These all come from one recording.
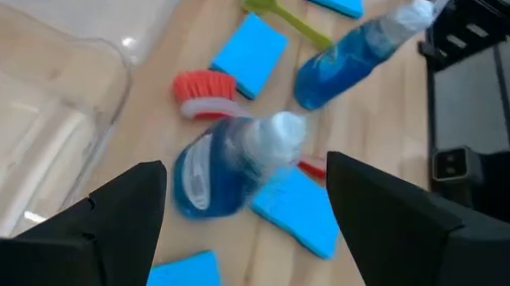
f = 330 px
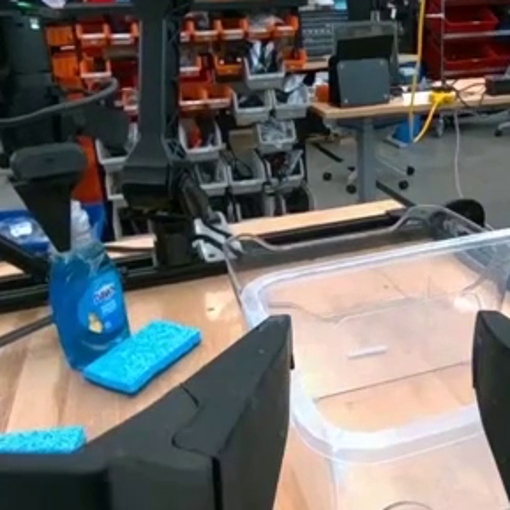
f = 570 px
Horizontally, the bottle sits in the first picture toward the right.
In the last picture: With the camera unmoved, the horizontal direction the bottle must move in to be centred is right.
